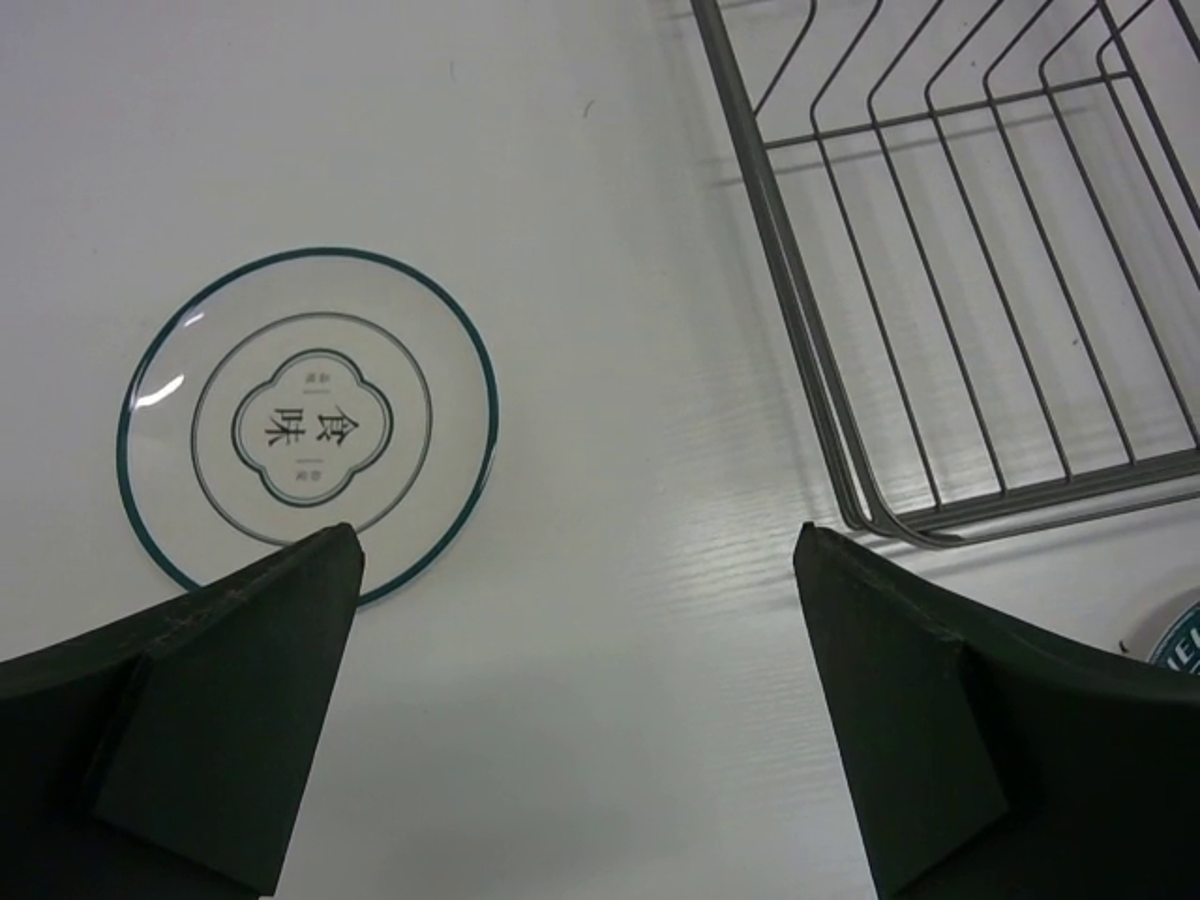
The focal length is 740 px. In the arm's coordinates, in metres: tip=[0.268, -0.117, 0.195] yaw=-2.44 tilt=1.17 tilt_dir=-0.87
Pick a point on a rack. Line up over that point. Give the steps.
Rack: pixel (985, 280)
Spot straight below the gripper: (594, 616)
Error right in the image ~ 0.199 m
Error up in the image ~ 0.162 m
Image right, in the arm's axes = (cos(yaw), sin(yaw)) = (cos(-2.44), sin(-2.44)) = (-0.764, -0.645)
Image up, in the arm's axes = (-sin(yaw), cos(yaw)) = (0.645, -0.764)
Move = error right * image right + error up * image up = 0.199 * (-0.764, -0.645) + 0.162 * (0.645, -0.764) = (-0.048, -0.252) m
Goal = tip + move = (0.268, -0.117) + (-0.048, -0.252) = (0.220, -0.369) m
Length of the move = sqrt((-0.048)**2 + (-0.252)**2) = 0.257 m
Lined up before the move (within 0.02 m)? 0.257 >= 0.02, so no
